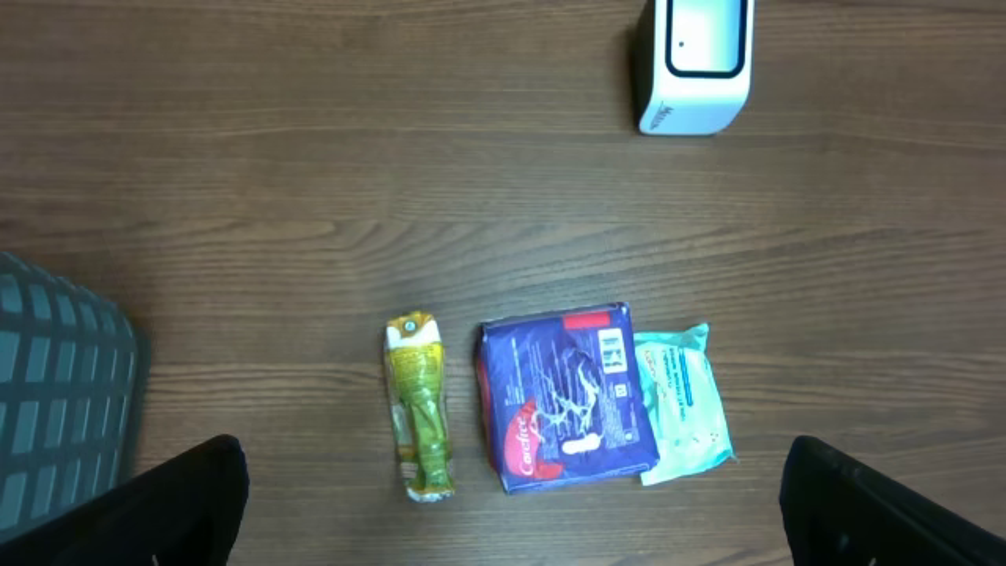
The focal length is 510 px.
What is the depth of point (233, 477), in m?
0.092
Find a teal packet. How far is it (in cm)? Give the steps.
Pixel: (682, 401)
Opposite edges: (669, 333), (688, 473)
Size in the image = √((688 - 669)² + (473 - 333)²) = 141 px
True size ≈ 11.4 cm
Distance from the camera = focal length × true size / size in the image = 510 × 11.4 / 141 = 41.2 cm
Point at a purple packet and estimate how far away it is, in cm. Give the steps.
Pixel: (563, 411)
Opposite edges: (550, 313), (578, 481)
Size in the image = √((578 - 550)² + (481 - 313)²) = 170 px
True size ≈ 12.5 cm
Distance from the camera = focal length × true size / size in the image = 510 × 12.5 / 170 = 37.5 cm
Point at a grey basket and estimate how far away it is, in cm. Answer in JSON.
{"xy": [74, 360], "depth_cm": 31.3}
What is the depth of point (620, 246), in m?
0.470
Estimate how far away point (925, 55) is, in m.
0.544
